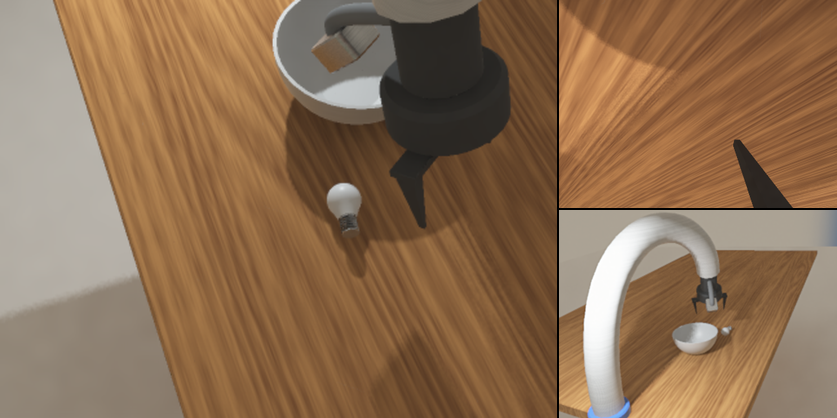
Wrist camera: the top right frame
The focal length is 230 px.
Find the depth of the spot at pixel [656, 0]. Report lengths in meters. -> 0.12 meters
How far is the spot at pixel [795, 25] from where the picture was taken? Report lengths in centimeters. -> 14 centimeters
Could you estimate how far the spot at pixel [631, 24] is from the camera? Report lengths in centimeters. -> 13 centimeters
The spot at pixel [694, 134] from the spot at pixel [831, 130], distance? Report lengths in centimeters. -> 13 centimeters
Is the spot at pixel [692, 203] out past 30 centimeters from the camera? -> Yes
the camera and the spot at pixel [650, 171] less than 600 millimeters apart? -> Yes
